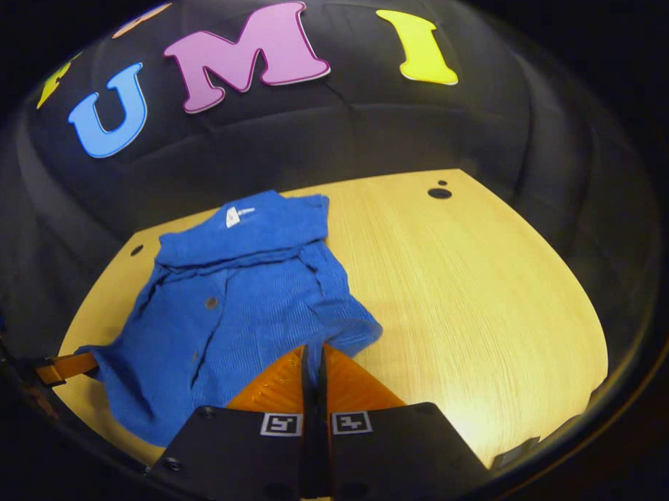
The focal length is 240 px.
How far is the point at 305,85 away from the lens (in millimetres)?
380

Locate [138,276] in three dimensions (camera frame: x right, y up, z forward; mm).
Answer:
(-473, -70, 413)

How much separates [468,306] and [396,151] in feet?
1.480

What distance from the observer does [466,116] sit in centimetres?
42.6

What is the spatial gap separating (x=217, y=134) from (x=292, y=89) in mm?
219

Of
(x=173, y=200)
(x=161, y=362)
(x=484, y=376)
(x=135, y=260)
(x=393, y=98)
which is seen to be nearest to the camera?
(x=484, y=376)

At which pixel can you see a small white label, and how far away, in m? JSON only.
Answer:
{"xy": [233, 217], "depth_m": 0.516}

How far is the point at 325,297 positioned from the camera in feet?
0.913

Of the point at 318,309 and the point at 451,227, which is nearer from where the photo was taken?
the point at 318,309

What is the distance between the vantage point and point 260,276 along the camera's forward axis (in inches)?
13.14

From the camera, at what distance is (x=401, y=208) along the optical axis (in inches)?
17.05

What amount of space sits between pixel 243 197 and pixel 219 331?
46.5 cm

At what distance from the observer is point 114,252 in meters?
0.615

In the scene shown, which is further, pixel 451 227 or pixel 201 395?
pixel 451 227

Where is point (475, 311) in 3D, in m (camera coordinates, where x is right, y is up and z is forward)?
(0.172, -0.080, 0.232)

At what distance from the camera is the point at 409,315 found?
25.0 cm

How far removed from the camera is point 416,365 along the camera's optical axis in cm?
19.9

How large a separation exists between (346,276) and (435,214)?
231mm
